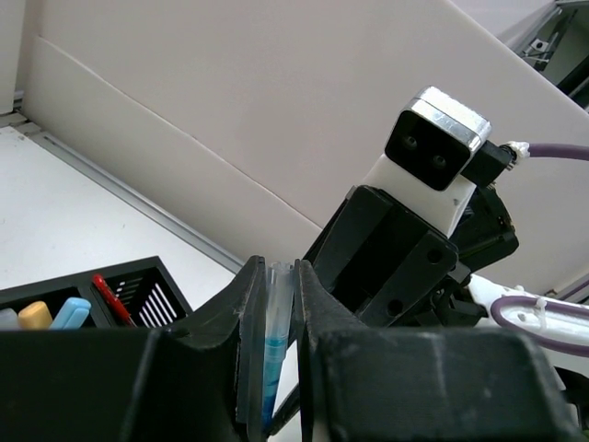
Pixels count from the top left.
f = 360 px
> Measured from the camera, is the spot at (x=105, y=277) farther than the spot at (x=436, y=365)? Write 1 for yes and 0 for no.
1
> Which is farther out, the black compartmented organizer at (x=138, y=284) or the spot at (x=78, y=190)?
spot at (x=78, y=190)
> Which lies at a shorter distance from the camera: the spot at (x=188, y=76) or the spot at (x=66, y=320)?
spot at (x=66, y=320)
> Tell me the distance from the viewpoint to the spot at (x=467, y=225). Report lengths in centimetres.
25
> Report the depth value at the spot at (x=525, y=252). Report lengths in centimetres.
63
